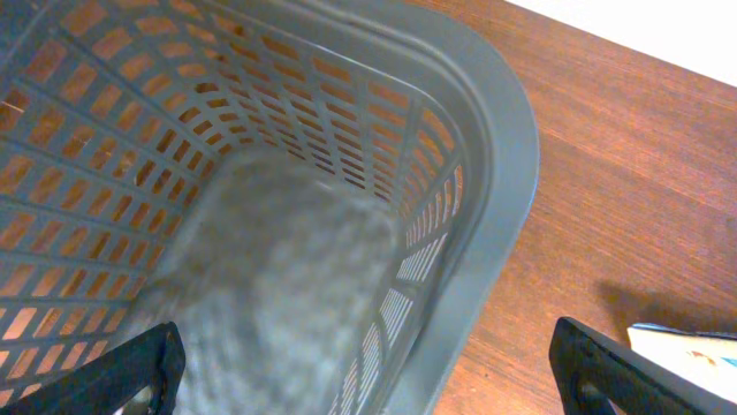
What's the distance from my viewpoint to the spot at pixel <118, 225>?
Approx. 32.7 centimeters.

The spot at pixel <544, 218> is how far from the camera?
Approx. 41.9 centimeters.

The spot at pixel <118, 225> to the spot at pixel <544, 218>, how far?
Approx. 42.8 centimeters.

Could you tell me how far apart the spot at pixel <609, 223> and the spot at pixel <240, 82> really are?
Approx. 40.4 centimeters.

